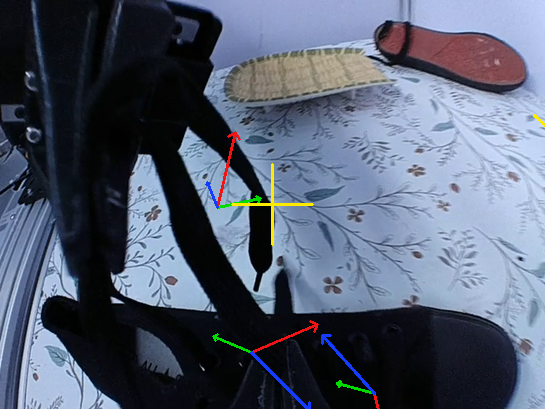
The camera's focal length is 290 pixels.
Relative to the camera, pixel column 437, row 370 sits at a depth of 9.7 cm.
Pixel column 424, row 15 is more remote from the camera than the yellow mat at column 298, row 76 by 11.1 cm.
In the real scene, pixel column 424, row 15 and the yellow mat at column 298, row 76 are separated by 40.5 cm, point to point.
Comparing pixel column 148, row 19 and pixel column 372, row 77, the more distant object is pixel column 372, row 77.
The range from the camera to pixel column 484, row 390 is 8.5 cm.
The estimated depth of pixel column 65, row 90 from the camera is 5.0 cm.
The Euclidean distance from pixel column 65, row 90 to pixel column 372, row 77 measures 35.1 cm.
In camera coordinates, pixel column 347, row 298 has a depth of 17.6 cm.
